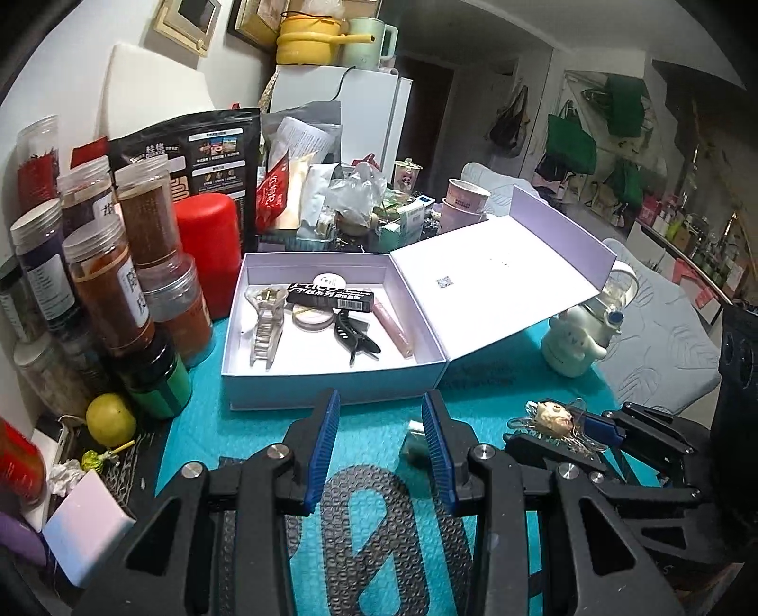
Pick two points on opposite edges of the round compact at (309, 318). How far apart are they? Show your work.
True size ≈ 5.4 cm
Edges: (292, 316), (333, 321)
Apparent size = √((333 − 292)² + (321 − 316)²) = 41 px
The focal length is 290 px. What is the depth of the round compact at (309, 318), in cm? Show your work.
Depth = focal length × true size ÷ apparent size = 290 × 5.4 ÷ 41 = 38.2 cm
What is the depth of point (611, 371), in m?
0.473
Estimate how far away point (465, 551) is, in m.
0.190
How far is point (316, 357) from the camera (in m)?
0.339
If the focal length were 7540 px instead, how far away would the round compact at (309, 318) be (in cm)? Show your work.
Depth = focal length × true size ÷ apparent size = 7540 × 5.4 ÷ 41 = 993.1 cm
